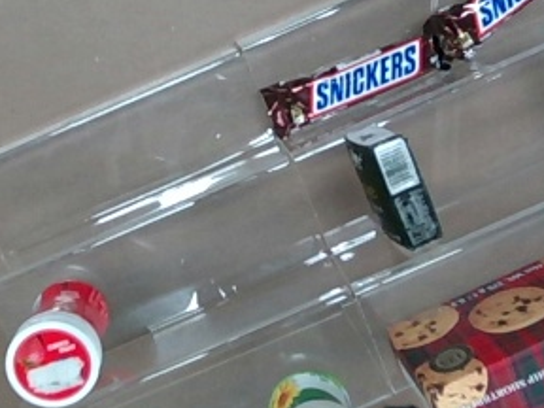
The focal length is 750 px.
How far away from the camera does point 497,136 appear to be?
0.602 metres

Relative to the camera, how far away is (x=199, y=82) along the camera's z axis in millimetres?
559

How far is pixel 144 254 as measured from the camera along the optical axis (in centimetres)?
58.4

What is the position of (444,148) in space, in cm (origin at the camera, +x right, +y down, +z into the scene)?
(13.6, -4.4, 59.9)

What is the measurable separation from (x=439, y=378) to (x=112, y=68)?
322 millimetres

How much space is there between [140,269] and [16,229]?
0.100m

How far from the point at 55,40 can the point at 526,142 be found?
37.3 cm

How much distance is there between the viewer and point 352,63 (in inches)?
19.95

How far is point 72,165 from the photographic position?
559 millimetres

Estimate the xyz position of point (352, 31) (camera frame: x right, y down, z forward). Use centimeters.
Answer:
(6.1, -13.1, 56.6)

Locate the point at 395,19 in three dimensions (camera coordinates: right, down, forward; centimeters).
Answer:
(9.4, -14.0, 56.9)

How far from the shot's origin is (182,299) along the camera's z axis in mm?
595

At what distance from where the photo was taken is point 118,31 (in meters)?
0.546

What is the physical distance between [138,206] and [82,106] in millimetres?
87

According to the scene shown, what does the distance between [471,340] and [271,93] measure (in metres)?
0.211

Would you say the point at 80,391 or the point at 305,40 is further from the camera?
the point at 305,40

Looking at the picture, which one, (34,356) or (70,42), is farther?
(70,42)

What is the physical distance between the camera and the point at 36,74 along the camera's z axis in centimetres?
54.4

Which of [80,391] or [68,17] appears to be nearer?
[80,391]

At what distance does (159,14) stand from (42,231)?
0.188 m

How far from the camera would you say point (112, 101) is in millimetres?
553
